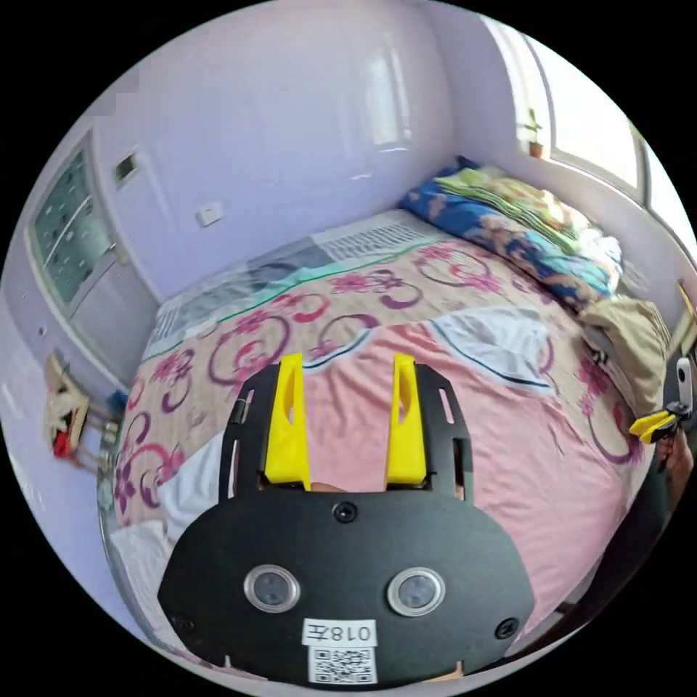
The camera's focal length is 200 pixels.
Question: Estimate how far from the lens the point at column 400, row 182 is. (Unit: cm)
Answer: Close to 101 centimetres.

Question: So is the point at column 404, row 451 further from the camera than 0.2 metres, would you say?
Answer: No.

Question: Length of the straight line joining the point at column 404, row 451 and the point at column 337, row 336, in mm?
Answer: My estimate is 418 millimetres.

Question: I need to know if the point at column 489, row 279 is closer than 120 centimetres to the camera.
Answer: Yes.

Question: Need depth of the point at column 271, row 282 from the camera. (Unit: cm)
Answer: About 74 centimetres.

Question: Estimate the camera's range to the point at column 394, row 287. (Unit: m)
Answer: Estimated at 0.58 metres.

